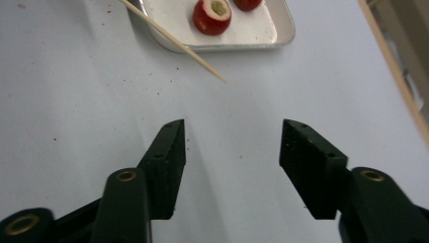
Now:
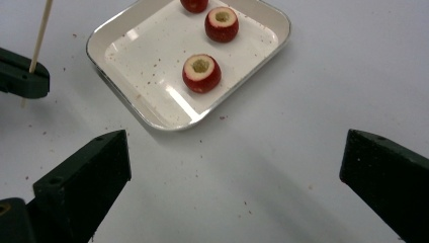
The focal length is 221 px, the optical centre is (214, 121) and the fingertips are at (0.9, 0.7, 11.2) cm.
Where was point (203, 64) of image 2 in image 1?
[219, 8]
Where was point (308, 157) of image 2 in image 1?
[250, 135]
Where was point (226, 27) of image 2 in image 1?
out of view
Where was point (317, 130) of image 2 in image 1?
[266, 121]
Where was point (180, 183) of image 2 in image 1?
[139, 90]
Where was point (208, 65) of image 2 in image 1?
[224, 13]
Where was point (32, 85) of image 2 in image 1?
out of view
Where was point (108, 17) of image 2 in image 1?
out of view
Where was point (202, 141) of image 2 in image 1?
[179, 69]
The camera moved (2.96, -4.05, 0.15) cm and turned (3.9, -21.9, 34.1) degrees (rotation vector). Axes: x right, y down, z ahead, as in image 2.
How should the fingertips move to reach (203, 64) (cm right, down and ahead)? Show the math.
In image 1: (219, 8)
Lens distortion: small
Corrected for the turn = (219, 8) rotated by (-3.9, 21.9, -34.1) degrees = (239, 15)
Parallax in y = 15 − 64 = -49 px
Pixels from centre = 15 − 121 = -106 px
Depth = (focal length × move down − pixels from centre × move ahead) ÷ parallax = (221 × (-4.05) − (-106) × 0.15) ÷ (-49) = (-895.05 − (-15.9)) ÷ (-49) = -879.15 ÷ (-49) = 17.9 cm
Right of the camera = (x − centre x) × depth ÷ focal length = (203 − 214) × 17.9 ÷ 221 = -0.9 cm
Down from the camera = (y − centre y) × depth ÷ focal length = (64 − 121) × 17.9 ÷ 221 = -4.6 cm
From the fingertips = (right, down, depth) − fingertips = (-0.9, -4.6, 17.9) − (0.9, 0.7, 11.2) = (-1.8, -5.3, 6.7) cm
Between the fingers? no
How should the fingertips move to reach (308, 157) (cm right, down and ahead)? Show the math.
In image 1: (250, 135)
Lens distortion: small
Corrected for the turn = (250, 135) rotated by (-3.9, 21.9, -34.1) degrees = (349, 99)
Parallax in y = 99 − 157 = -58 px
Pixels from centre = 99 − 121 = -22 px
Depth = (focal length × move down − pixels from centre × move ahead) ÷ parallax = (221 × (-4.05) − (-22) × 0.15) ÷ (-58) = (-895.05 − (-3.3)) ÷ (-58) = -891.75 ÷ (-58) = 15.4 cm
Right of the camera = (x − centre x) × depth ÷ focal length = (308 − 214) × 15.4 ÷ 221 = 6.6 cm
Down from the camera = (y − centre y) × depth ÷ focal length = (157 − 121) × 15.4 ÷ 221 = 2.5 cm
From the fingertips = (right, down, depth) − fingertips = (6.6, 2.5, 15.4) − (0.9, 0.7, 11.2) = (5.7, 1.8, 4.2) cm
Between the fingers? no
